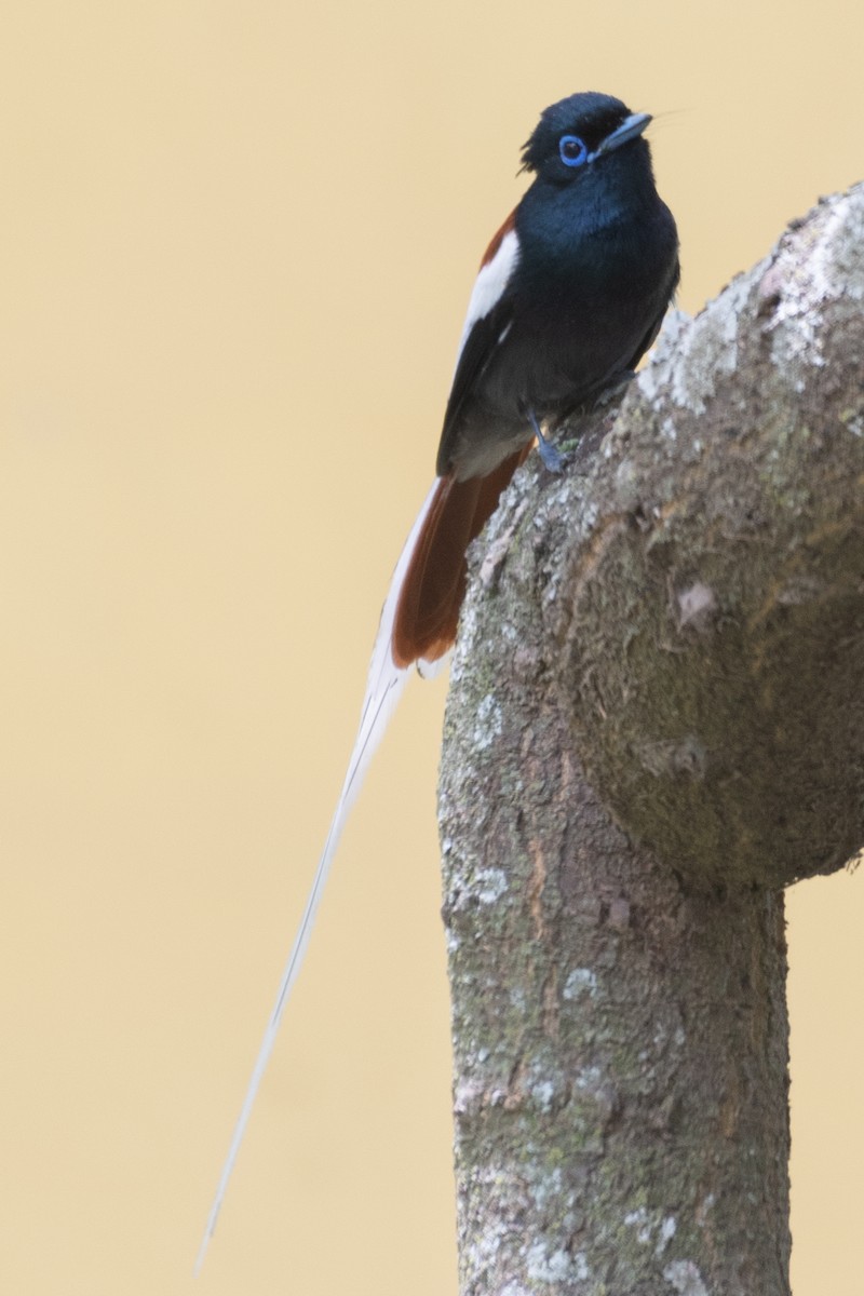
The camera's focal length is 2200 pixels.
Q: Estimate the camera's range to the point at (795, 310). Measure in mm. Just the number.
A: 433
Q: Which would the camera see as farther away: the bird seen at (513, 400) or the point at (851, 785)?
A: bird seen at (513, 400)
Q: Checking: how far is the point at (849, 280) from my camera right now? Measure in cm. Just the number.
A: 42.7
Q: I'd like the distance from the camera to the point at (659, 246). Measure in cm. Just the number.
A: 61.6
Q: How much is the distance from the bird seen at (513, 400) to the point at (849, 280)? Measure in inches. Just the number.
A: 7.7
